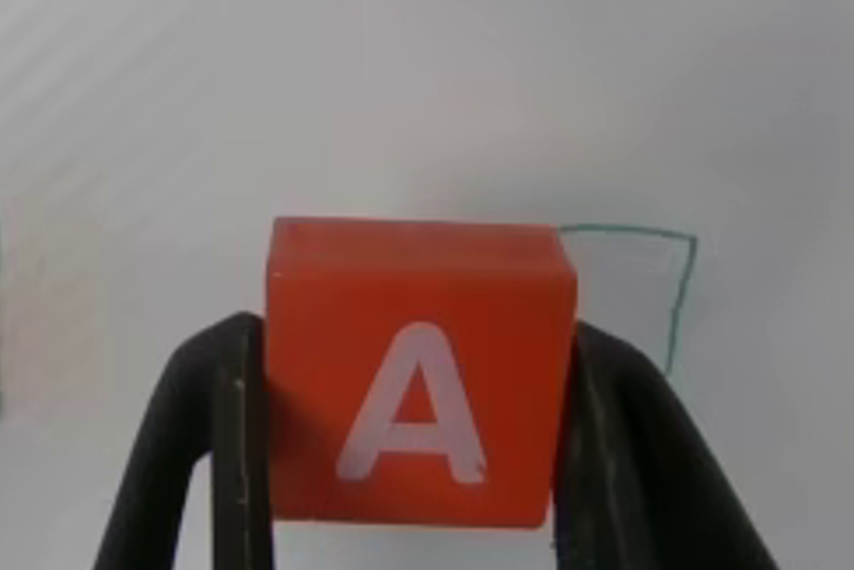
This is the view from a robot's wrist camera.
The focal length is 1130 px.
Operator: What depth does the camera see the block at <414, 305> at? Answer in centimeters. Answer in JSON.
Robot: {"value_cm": 10.9}
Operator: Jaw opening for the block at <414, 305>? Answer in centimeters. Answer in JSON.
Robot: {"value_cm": 2.9}
